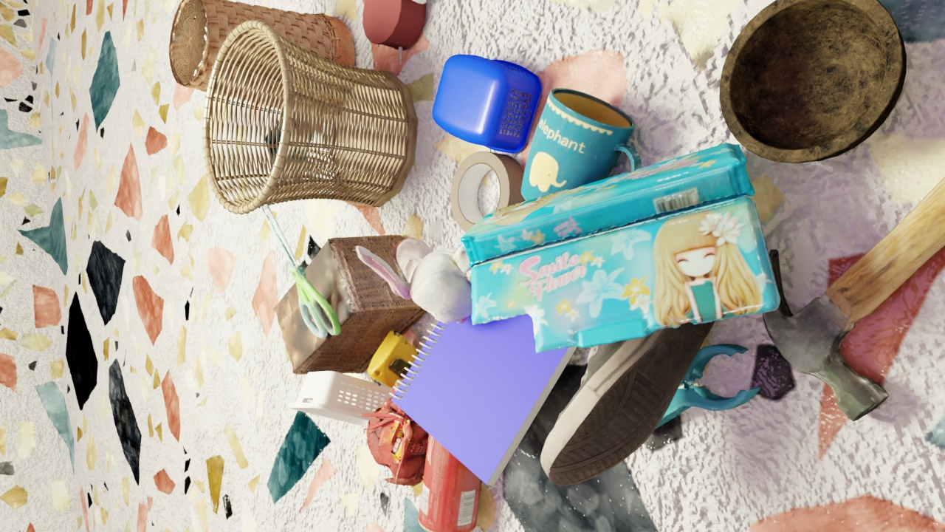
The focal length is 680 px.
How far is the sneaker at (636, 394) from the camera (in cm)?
57.2
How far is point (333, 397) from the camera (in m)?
0.859
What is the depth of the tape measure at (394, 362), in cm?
85.1
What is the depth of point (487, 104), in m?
0.713
